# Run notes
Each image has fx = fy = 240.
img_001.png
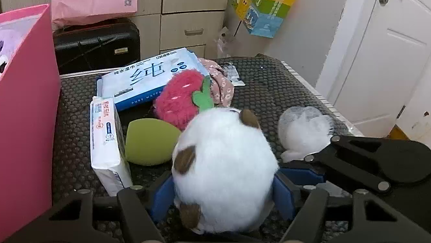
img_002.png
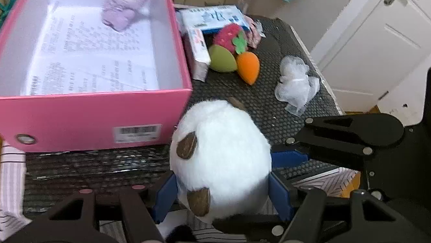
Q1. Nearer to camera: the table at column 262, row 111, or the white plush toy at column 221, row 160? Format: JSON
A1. {"value": "white plush toy"}

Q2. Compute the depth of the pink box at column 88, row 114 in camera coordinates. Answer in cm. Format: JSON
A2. {"value_cm": 19.3}

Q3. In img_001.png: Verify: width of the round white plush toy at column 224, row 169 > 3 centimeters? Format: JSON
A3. {"value": true}

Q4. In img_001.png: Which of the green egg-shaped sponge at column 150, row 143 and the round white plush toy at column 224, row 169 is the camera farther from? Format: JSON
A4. {"value": "green egg-shaped sponge"}

